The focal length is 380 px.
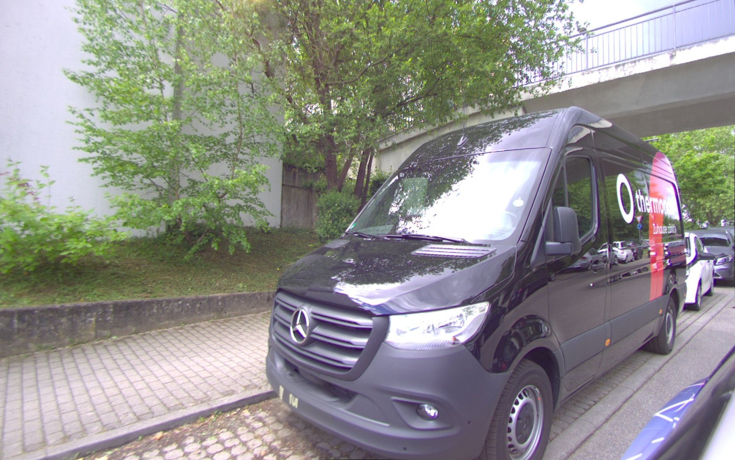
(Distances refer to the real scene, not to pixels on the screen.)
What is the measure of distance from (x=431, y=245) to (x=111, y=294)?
4.64m

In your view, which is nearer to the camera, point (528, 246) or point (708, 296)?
point (528, 246)

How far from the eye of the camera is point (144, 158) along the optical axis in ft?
20.7

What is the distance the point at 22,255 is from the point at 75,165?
210 cm

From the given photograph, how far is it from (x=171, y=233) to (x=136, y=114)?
10.7 ft

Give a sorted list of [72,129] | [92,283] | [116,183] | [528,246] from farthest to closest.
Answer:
1. [72,129]
2. [116,183]
3. [92,283]
4. [528,246]

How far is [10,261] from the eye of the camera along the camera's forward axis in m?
4.80

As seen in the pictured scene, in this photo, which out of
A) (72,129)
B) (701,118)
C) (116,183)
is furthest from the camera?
(701,118)

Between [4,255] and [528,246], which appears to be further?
[4,255]

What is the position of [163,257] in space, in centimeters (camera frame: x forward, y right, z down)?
(669, -351, 53)

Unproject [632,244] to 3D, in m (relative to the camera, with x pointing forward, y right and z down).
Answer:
(3.64, 2.58, 0.17)

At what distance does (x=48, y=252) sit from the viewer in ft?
18.3

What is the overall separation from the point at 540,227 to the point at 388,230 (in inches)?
42.5

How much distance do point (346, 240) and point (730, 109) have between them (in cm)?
1446

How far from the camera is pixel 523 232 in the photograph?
238cm

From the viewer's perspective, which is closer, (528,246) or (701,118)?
(528,246)

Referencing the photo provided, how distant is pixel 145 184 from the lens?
24.0ft

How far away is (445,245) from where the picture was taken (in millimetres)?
2451

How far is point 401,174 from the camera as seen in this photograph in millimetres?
3810

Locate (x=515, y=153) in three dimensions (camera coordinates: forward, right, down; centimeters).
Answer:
(295, 119, -54)

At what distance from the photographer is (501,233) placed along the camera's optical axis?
2700 mm

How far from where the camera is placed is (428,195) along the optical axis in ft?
14.6

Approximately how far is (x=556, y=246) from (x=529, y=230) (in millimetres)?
213
